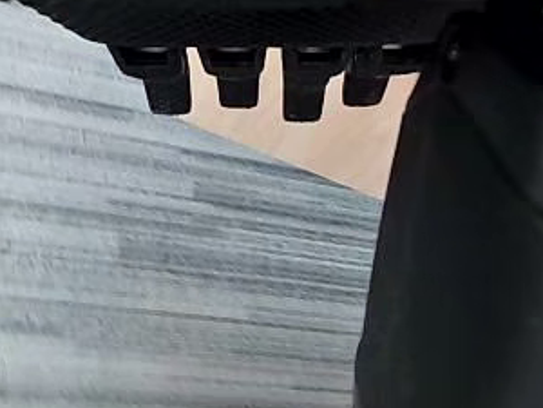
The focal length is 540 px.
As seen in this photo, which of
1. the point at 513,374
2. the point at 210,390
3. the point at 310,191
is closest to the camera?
the point at 513,374

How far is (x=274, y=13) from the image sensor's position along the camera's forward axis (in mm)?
65

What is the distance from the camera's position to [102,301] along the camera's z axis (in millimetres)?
549

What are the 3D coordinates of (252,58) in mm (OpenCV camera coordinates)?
(-4, -30, 110)

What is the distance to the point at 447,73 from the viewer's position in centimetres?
5.3

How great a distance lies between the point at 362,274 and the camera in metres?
0.65

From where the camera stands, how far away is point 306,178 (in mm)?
663

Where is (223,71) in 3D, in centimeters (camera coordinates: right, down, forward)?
(-1.0, -2.8, 11.4)

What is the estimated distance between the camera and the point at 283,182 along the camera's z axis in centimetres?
65.2

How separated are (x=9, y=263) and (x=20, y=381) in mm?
113

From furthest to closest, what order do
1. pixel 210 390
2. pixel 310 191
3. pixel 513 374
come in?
pixel 310 191 → pixel 210 390 → pixel 513 374

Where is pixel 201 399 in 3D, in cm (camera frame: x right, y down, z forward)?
(-7.1, 19.7, 54.9)

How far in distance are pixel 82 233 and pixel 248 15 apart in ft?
1.76

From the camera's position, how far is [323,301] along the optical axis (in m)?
0.62

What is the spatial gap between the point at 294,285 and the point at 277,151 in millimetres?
154

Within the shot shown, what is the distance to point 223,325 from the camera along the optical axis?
57.8 cm

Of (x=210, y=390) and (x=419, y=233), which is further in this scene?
(x=210, y=390)

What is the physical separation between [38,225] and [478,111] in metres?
0.57

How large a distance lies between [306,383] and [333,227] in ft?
0.60

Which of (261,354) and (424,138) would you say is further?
(261,354)

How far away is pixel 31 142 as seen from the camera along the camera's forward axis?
577 mm

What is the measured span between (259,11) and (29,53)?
2.054ft

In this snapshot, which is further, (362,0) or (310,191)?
(310,191)
